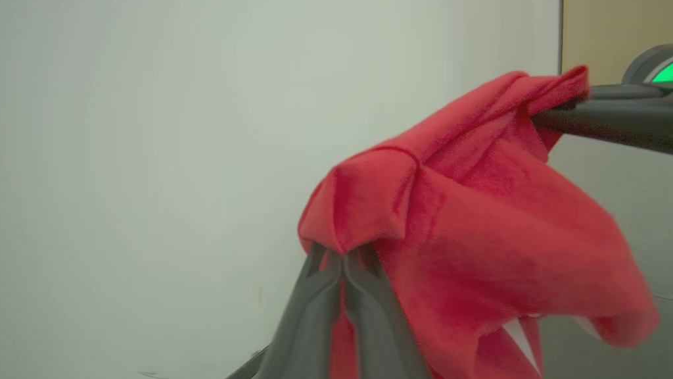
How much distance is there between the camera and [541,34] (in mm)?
1425

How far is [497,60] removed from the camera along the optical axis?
1.242 m

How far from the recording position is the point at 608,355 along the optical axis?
0.360 m

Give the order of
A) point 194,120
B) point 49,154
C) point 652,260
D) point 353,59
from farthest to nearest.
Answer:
point 353,59 > point 194,120 > point 49,154 > point 652,260

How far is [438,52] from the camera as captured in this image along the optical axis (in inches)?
39.13

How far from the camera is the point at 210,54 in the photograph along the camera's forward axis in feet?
1.915

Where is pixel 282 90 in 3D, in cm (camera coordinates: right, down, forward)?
(-11.4, -21.1, 68.1)

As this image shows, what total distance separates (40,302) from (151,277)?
156 millimetres

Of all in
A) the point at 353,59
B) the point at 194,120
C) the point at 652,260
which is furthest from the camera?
the point at 353,59

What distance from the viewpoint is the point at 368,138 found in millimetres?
860

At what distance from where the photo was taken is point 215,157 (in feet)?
2.034

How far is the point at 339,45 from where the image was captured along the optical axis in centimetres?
75.0

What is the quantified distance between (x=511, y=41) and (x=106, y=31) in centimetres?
141.4

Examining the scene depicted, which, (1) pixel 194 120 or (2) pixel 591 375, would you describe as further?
(1) pixel 194 120

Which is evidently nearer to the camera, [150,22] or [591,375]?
[591,375]

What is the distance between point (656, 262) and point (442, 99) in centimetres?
79.4

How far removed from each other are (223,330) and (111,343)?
20.2 centimetres

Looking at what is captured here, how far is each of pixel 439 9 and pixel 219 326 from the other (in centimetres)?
105.7

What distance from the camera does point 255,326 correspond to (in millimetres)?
735

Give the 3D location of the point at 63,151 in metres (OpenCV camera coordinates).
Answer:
(-0.411, -0.058, 0.476)

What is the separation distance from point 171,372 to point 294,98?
1.999 ft

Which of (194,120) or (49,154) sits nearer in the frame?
(49,154)

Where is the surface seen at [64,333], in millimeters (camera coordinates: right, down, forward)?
(-438, 233, 509)
